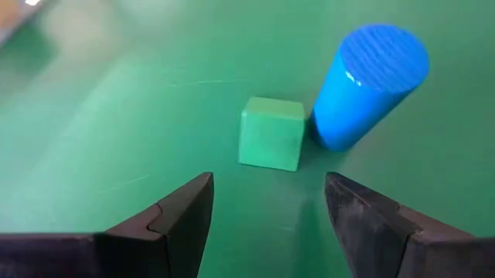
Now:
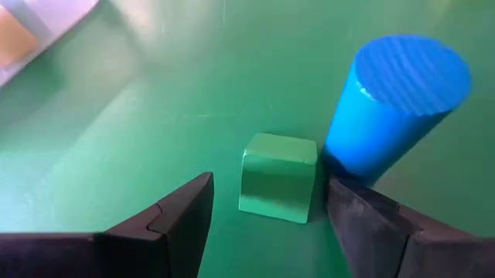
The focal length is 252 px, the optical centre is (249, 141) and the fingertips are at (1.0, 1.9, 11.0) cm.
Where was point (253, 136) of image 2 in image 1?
[248, 99]
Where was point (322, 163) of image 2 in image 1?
[310, 125]
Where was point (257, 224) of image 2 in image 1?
[254, 175]
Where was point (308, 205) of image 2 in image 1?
[297, 156]
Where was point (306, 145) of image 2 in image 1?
[295, 107]
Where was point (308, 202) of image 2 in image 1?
[297, 154]
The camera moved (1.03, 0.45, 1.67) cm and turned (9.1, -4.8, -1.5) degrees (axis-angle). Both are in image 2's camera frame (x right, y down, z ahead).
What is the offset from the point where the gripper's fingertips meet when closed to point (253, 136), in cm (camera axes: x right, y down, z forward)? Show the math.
Same point in image 1: (248, 99)
Lens distortion: small
With the camera's turn undone = (248, 99) rotated by (-9.1, 4.8, 1.5) degrees = (270, 140)
Disparity in x = 270 − 253 = 17 px
Pixels from centre = 270 − 249 = 21 px
Depth = (focal length × move right − pixels from centre × move ahead) / disparity = (252 × 1.03 − 21 × 1.67) / 17 = (259.56 − 35.07) / 17 = 224.49 / 17 = 13.2 cm
Right of the camera = (x − centre x) × depth / focal length = (253 − 249) × 13.2 / 252 = 0.2 cm
Down from the camera = (y − centre y) × depth / focal length = (136 − 141) × 13.2 / 252 = -0.3 cm
Offset = (right, down, depth) − fingertips = (0.2, -0.3, 13.2) − (1.0, 1.9, 11.0) = (-0.8, -2.2, 2.2) cm
Would closing now pinch that exact spot? no
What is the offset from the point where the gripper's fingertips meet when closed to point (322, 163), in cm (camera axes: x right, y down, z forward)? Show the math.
Same point in image 1: (310, 125)
Lens distortion: small
With the camera's turn undone = (310, 125) rotated by (-9.1, 4.8, 1.5) degrees = (333, 167)
Disparity in x = 333 − 322 = 11 px
Pixels from centre = 333 − 249 = 84 px
Depth = (focal length × move right − pixels from centre × move ahead) / disparity = (252 × 1.03 − 84 × 1.67) / 11 = (259.56 − 140.28) / 11 = 119.28 / 11 = 10.8 cm
Right of the camera = (x − centre x) × depth / focal length = (322 − 249) × 10.8 / 252 = 3.1 cm
Down from the camera = (y − centre y) × depth / focal length = (163 − 141) × 10.8 / 252 = 0.9 cm
Offset = (right, down, depth) − fingertips = (3.1, 0.9, 10.8) − (1.0, 1.9, 11.0) = (2.1, -1.0, -0.2) cm
Would closing now pinch that exact spot? maybe
